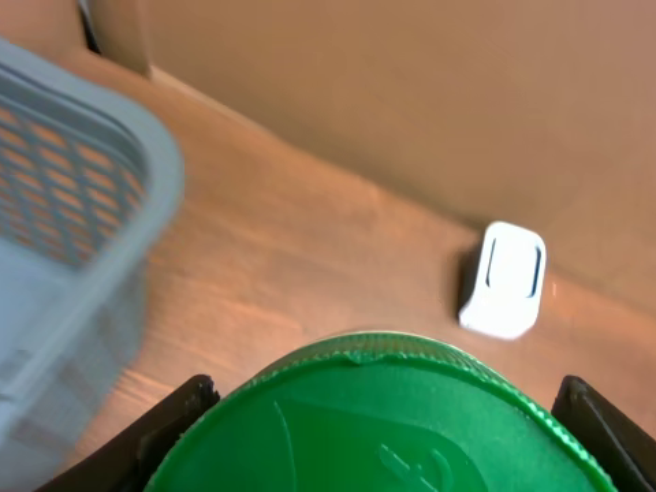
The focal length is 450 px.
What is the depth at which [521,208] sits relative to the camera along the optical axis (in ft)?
2.030

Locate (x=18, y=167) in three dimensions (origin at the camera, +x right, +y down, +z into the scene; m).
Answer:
(-0.243, -0.062, 0.366)

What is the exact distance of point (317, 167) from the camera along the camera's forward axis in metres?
0.673

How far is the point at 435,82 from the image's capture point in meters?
0.528

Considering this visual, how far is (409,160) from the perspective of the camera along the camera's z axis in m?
0.638

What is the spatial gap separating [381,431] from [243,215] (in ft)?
1.809

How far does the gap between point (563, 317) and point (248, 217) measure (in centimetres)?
48.0

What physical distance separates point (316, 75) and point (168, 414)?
57.7 centimetres

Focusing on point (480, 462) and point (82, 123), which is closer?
point (480, 462)

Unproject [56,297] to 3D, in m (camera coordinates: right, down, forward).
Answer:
(-0.286, 0.054, 0.489)

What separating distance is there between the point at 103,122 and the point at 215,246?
0.291 m

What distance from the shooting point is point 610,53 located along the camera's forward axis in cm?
42.2

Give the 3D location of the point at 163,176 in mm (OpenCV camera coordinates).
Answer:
(-97, -41, 270)

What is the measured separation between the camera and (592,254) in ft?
2.070

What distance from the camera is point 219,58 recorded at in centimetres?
64.4

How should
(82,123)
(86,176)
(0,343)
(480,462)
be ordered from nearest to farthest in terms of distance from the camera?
(480,462)
(82,123)
(86,176)
(0,343)

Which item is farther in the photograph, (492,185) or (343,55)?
(492,185)

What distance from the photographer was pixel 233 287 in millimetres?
545

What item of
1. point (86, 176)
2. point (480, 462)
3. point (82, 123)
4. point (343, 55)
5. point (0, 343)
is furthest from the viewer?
point (343, 55)

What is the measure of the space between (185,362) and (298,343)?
125 millimetres

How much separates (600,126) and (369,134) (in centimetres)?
29.3

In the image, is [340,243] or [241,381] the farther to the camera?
[340,243]

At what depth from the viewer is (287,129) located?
69.2cm
